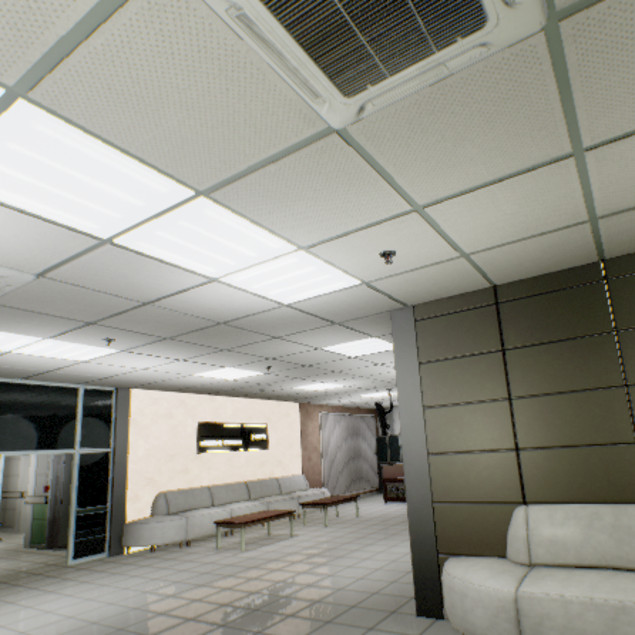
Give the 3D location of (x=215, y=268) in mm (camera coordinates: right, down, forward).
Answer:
(-853, -403, 4005)

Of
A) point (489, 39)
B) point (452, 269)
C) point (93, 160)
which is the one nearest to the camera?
point (489, 39)

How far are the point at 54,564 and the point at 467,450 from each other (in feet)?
26.8

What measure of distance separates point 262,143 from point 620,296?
11.4ft

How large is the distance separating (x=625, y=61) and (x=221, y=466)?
11269 mm

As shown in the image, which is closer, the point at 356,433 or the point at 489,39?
the point at 489,39

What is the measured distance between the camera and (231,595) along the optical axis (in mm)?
5632

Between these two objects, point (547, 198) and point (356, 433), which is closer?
point (547, 198)

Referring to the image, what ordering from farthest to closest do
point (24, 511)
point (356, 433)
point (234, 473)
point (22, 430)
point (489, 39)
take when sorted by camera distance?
point (356, 433), point (24, 511), point (234, 473), point (22, 430), point (489, 39)

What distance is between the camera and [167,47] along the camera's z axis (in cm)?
192

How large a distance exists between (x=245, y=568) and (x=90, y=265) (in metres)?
5.40

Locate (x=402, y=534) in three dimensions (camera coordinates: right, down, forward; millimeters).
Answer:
(1702, 4347, 8690)

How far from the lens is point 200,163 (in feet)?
8.60

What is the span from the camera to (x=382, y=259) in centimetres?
395

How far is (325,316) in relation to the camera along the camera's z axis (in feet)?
18.1

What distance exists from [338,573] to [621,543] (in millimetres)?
4053

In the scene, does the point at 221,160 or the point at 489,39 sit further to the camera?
the point at 221,160

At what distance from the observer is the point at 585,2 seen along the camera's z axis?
1.75m

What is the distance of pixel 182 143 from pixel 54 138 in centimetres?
60

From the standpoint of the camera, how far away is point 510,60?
1.99m

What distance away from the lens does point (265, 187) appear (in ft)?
9.38

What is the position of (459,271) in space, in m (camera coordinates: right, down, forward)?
(1.35, -0.43, 4.27)

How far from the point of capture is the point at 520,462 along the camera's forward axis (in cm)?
418
